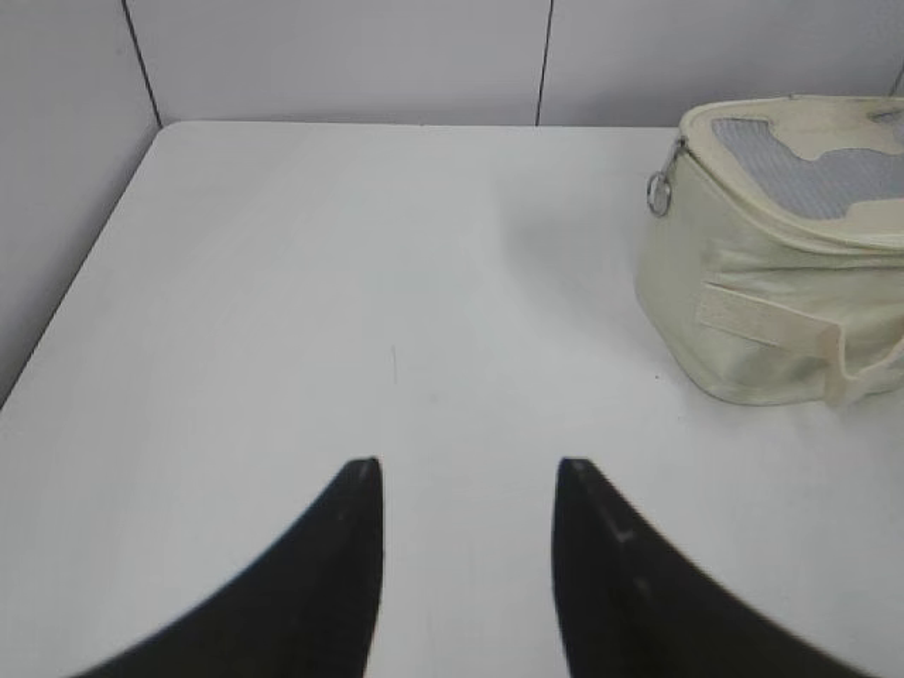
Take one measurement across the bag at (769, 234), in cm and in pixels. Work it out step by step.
Physical size: about 20.1 cm
Endpoints: (769, 99), (769, 404)
Apparent size = 404 - 99 = 305 px
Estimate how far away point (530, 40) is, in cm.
72.9
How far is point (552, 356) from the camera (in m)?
0.494
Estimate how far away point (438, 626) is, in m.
0.356
